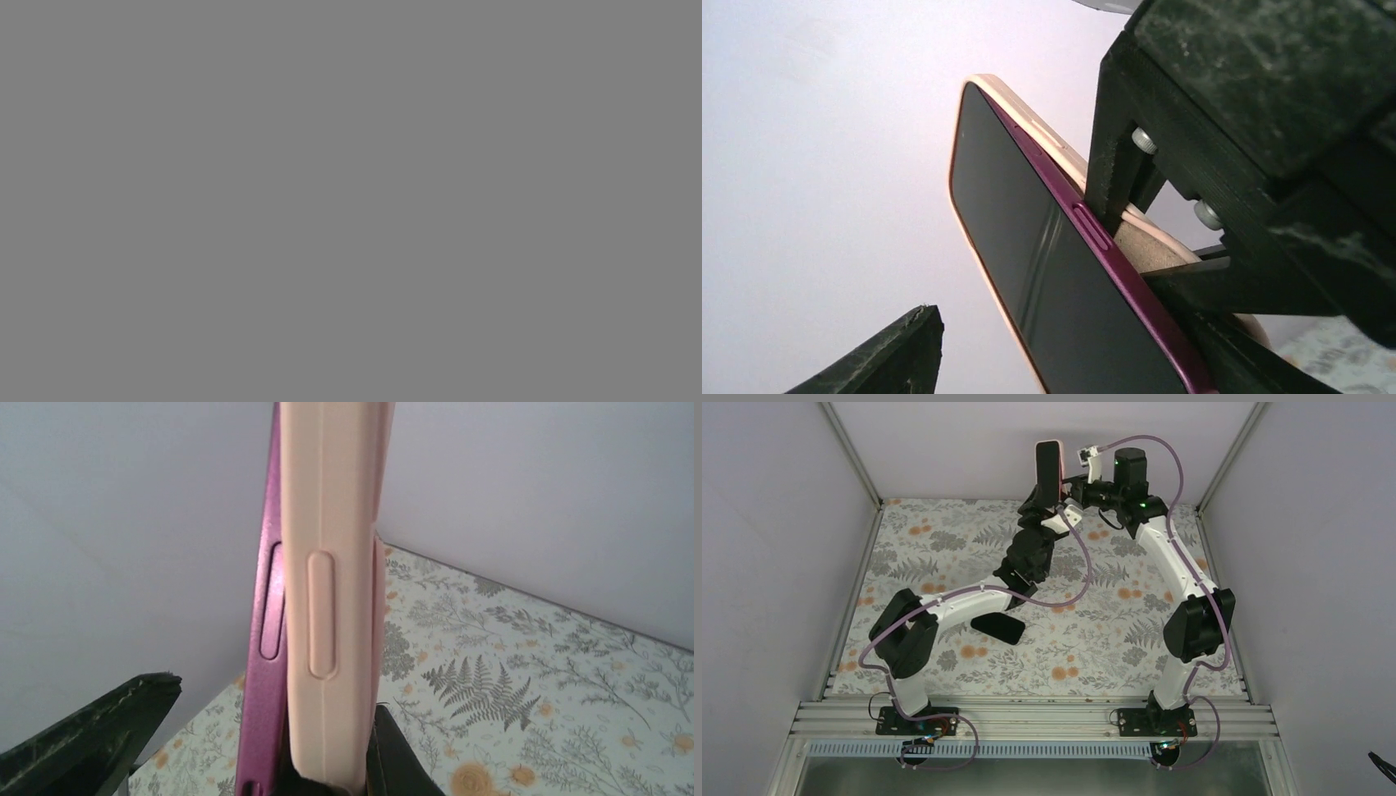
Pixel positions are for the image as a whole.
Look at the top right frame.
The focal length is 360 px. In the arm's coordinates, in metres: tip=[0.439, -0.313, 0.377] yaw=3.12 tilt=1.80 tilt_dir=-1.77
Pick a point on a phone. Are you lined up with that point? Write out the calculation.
Phone: at (1029, 270)
Spot straight below the gripper: (1097, 373)
Error right in the picture: about -0.007 m
Error up in the picture: about 0.034 m
Picture right, in the arm's axes = (cos(yaw), sin(yaw)) = (cos(3.12), sin(3.12)) = (-1.000, 0.022)
Picture up, in the arm's axes = (-sin(yaw), cos(yaw)) = (-0.022, -1.000)
Move = error right * picture right + error up * picture up = -0.007 * (-1.000, 0.022) + 0.034 * (-0.022, -1.000) = (0.006, -0.034) m
Goal = tip + move = (0.439, -0.313) + (0.006, -0.034) = (0.445, -0.347) m
Length of the move = sqrt(0.006^2 + (-0.034)^2) = 0.035 m
Lined up (within 0.02 m)? 0.035 >= 0.02, so no
